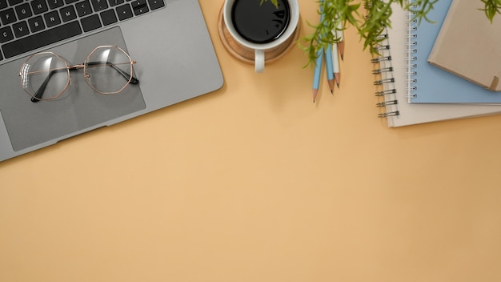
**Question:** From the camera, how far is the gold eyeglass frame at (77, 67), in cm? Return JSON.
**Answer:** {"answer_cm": 90}

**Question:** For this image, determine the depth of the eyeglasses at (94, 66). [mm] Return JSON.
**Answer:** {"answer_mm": 896}

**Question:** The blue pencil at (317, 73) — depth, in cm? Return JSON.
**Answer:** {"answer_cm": 90}

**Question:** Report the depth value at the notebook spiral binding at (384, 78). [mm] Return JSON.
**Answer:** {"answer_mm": 914}

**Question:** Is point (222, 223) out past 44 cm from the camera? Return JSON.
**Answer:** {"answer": true}

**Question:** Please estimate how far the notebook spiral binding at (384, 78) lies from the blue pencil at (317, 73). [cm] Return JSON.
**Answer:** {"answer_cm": 8}

